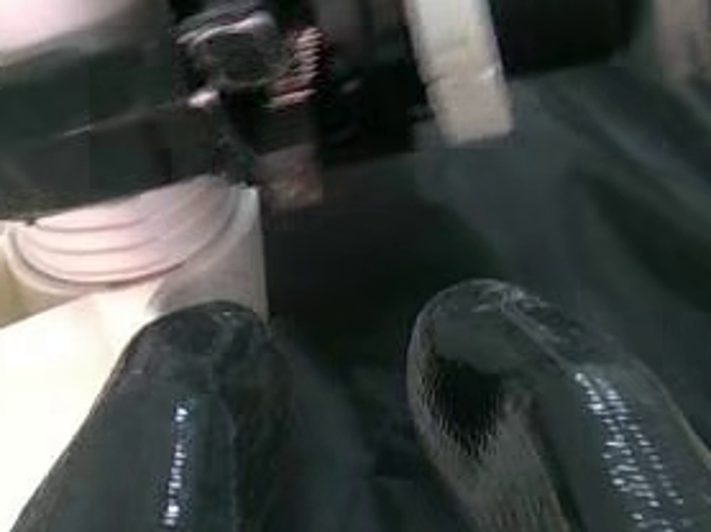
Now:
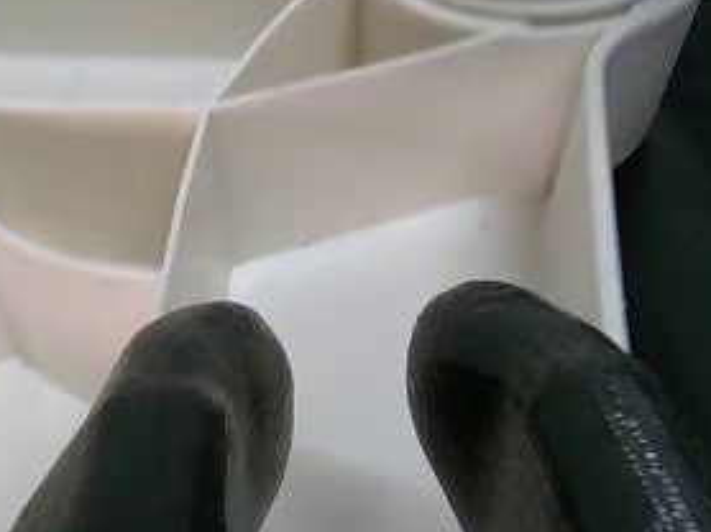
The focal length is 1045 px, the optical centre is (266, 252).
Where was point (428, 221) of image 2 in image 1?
hidden
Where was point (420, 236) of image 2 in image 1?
hidden
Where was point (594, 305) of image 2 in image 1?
hidden
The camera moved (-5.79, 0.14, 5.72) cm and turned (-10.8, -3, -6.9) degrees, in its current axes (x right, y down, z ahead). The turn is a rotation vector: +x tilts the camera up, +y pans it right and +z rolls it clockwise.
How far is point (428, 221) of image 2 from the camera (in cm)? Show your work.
Same point in image 1: hidden, so can't triangulate
Depth ≈ 17.9 cm
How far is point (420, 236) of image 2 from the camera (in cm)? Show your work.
Same point in image 1: hidden, so can't triangulate
Depth ≈ 17.7 cm
